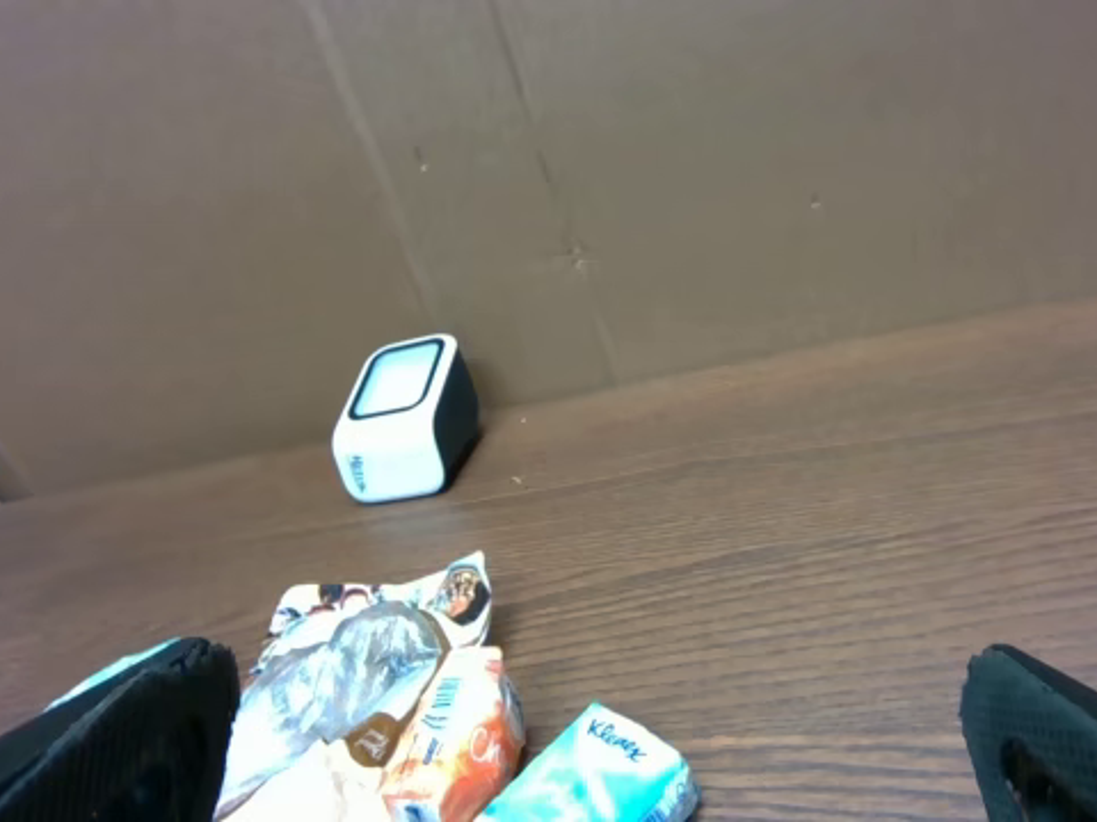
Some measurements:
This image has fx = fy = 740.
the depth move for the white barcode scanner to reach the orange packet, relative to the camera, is closer
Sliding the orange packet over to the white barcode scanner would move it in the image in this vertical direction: up.
